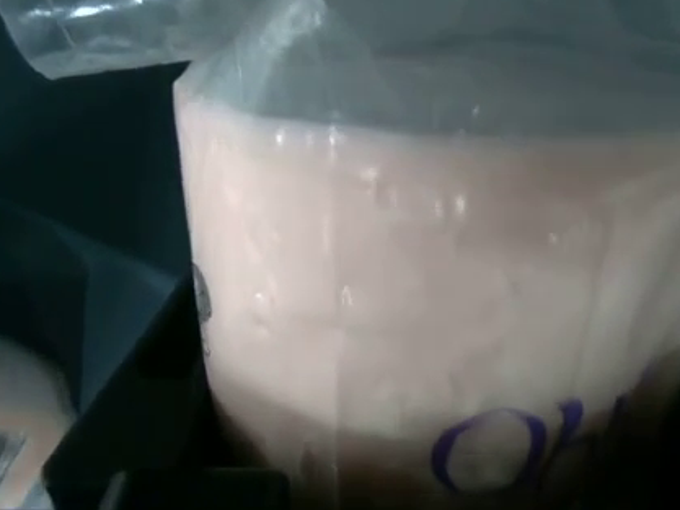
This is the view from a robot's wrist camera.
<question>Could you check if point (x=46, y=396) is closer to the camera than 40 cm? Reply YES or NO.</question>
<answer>YES</answer>
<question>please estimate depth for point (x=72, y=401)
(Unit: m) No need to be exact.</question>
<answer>About 0.27 m.</answer>
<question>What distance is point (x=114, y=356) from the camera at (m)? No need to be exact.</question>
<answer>Looks like 0.28 m.</answer>
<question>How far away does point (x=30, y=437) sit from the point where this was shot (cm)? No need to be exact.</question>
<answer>Close to 23 cm.</answer>
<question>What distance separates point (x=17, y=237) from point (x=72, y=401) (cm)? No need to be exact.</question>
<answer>About 10 cm apart.</answer>
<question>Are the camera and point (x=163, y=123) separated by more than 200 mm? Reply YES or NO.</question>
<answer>YES</answer>
